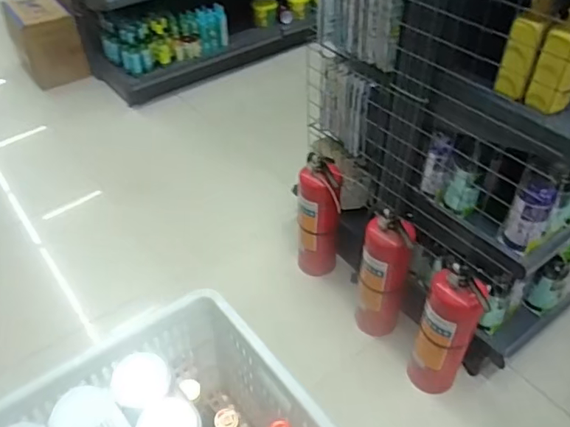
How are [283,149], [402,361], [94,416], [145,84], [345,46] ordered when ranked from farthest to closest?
1. [283,149]
2. [145,84]
3. [402,361]
4. [345,46]
5. [94,416]

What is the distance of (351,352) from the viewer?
1674 mm

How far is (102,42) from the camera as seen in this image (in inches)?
97.89

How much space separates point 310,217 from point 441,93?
1.921ft

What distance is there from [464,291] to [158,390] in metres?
0.859

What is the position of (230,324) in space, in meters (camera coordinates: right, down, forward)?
(-0.076, 0.154, 0.722)

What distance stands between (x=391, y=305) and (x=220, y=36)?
1.735m

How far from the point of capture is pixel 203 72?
2699 mm

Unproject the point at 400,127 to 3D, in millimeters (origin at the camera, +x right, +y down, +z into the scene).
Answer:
(287, -215, 1312)

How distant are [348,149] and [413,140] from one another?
282 mm

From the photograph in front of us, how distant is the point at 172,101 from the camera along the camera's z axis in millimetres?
2704

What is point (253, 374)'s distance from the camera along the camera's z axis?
729mm

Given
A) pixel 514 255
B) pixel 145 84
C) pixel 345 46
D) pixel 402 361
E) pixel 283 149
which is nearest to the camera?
pixel 514 255

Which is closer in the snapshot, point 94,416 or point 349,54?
point 94,416

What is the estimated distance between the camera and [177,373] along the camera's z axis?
816 millimetres

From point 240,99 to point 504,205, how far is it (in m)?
1.830

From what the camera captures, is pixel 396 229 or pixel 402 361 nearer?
pixel 396 229

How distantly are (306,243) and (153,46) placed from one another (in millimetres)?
1378

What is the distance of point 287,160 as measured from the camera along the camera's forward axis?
2795 mm

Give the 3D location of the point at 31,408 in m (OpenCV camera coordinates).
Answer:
(-0.318, 0.246, 0.648)

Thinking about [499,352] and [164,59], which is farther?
[164,59]

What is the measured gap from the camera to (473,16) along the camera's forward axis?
998 millimetres

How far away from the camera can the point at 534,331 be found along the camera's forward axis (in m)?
1.454
